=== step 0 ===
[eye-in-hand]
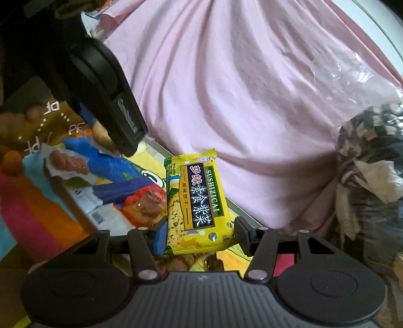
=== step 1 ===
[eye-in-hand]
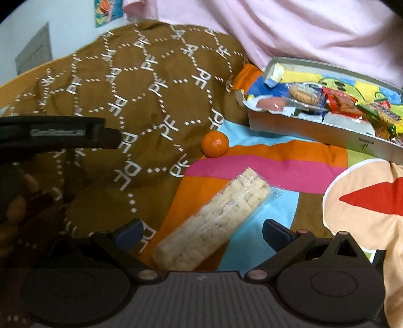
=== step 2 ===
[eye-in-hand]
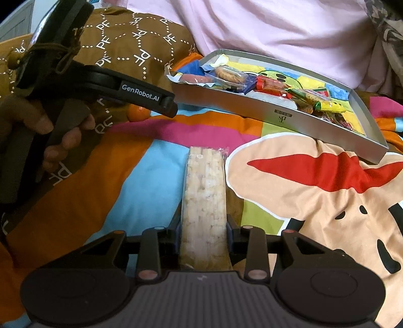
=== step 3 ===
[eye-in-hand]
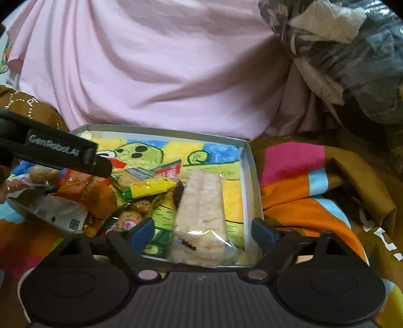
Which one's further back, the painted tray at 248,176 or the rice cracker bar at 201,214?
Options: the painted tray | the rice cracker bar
the painted tray
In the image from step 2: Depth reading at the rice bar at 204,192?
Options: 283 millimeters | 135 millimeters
135 millimeters
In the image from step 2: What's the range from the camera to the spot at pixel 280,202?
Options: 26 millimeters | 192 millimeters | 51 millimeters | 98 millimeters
192 millimeters
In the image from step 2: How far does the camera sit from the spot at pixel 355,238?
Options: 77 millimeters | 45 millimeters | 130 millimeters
130 millimeters
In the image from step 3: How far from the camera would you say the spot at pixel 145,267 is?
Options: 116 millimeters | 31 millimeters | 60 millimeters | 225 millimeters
60 millimeters
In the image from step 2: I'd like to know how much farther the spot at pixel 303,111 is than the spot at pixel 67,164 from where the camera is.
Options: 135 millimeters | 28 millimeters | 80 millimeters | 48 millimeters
48 millimeters
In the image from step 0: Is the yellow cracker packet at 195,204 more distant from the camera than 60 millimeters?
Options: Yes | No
Yes
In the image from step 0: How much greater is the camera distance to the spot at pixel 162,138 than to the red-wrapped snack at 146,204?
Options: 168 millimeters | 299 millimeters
168 millimeters
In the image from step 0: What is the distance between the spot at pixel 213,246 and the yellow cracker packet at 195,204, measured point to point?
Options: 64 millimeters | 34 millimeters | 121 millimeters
34 millimeters
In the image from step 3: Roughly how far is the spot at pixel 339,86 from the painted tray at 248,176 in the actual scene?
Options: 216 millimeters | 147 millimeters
216 millimeters
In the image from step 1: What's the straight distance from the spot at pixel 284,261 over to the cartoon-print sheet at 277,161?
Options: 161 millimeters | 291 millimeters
161 millimeters
